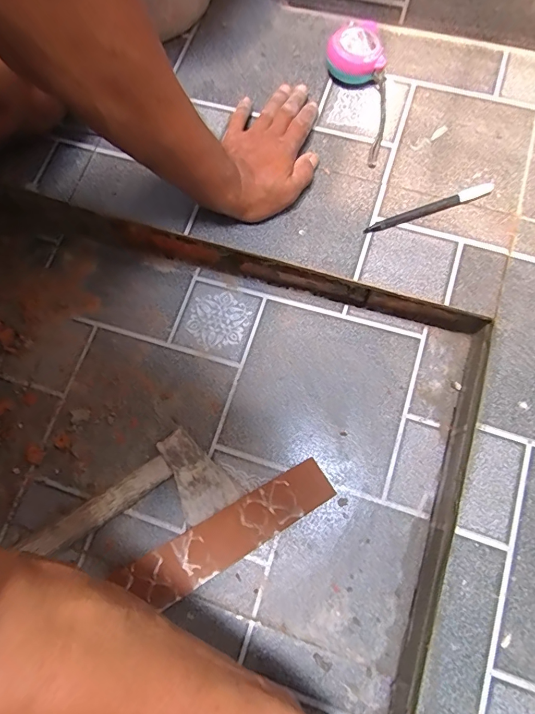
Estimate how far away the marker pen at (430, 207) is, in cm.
45.6
